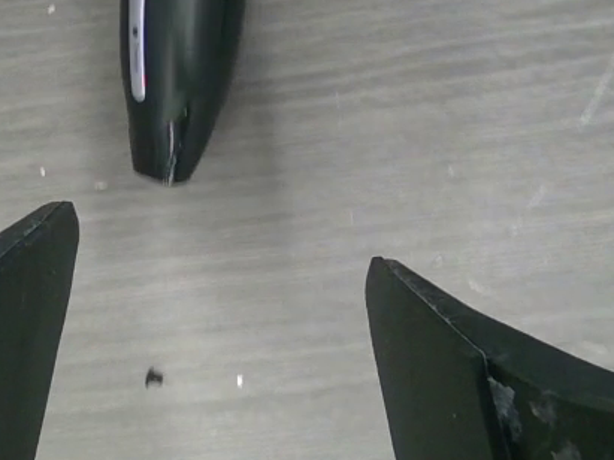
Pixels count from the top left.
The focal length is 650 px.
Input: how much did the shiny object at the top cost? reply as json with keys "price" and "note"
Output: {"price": null, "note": "can't tell the price from a photo"}
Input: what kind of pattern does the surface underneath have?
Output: it has faint streaky lines running across it, a bit like wood grain.
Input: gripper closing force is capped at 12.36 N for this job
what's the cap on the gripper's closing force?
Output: 12.36 N
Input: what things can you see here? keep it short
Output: a glossy black tapered object, two dark gripper fingers, a grey surface
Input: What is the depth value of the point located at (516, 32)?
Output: ~0.228 metres
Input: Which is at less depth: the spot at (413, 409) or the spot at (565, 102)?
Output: The spot at (413, 409)
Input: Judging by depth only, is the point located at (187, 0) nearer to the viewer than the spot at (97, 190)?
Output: Yes
